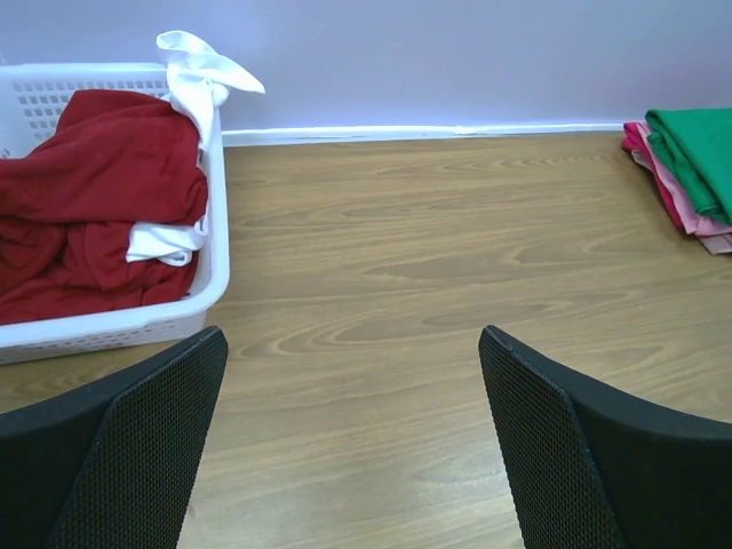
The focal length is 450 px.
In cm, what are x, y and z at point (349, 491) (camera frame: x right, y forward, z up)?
(-1.6, 37.2, -17.6)

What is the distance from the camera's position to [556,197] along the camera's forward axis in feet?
2.058

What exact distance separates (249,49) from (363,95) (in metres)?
0.161

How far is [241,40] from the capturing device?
0.530 metres

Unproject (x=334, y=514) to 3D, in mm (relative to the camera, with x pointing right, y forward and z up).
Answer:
(-28, 361, -190)

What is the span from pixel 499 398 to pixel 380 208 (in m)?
0.461

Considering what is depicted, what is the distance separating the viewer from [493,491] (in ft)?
1.265

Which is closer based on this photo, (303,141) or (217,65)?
(217,65)

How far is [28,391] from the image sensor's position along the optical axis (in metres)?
0.388

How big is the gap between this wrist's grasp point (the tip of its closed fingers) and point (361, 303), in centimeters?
33.4

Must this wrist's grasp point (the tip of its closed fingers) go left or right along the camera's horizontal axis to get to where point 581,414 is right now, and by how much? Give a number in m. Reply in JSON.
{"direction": "right", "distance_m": 0.044}

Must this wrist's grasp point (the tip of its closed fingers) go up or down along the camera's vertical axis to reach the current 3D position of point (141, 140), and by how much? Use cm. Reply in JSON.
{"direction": "up", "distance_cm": 15.1}

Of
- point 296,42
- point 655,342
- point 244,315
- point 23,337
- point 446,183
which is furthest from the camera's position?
point 446,183

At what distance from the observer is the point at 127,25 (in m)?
0.492

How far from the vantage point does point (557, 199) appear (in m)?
0.624

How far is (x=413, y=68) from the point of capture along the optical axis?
605mm

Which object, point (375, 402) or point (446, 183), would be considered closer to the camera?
point (375, 402)

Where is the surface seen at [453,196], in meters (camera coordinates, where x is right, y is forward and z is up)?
(0.113, 0.601, 0.113)

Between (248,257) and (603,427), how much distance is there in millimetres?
465

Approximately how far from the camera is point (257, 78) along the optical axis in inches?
22.57

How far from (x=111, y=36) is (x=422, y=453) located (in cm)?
55.4

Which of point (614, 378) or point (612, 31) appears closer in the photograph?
point (614, 378)

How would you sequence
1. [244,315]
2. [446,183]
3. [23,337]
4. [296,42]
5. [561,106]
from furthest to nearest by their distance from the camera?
[561,106], [446,183], [296,42], [244,315], [23,337]

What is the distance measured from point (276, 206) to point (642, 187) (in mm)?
539

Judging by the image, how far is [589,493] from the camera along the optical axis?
2.99 inches

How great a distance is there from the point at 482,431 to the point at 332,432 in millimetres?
139

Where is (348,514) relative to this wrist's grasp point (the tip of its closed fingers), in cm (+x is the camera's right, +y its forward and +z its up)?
(-1.1, 21.3, -17.2)
